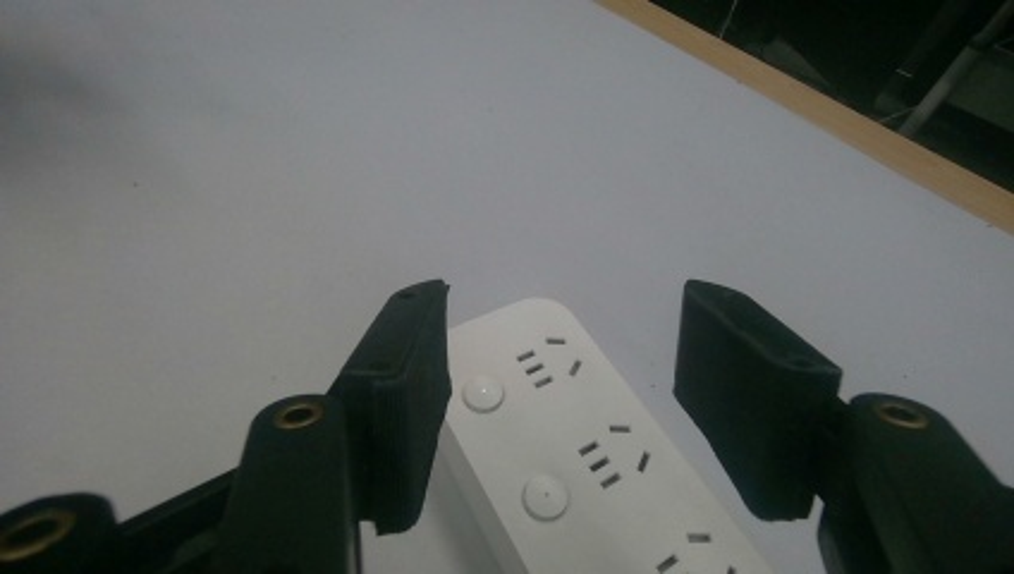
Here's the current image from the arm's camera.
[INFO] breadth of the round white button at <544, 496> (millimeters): 14
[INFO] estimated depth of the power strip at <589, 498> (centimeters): 17
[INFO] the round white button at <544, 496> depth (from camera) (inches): 7
